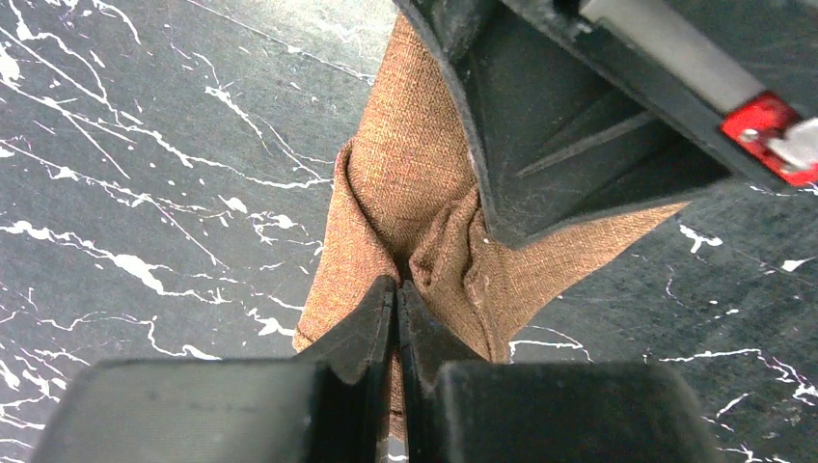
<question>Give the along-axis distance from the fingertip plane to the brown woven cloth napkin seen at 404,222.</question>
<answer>0.8 inches.</answer>
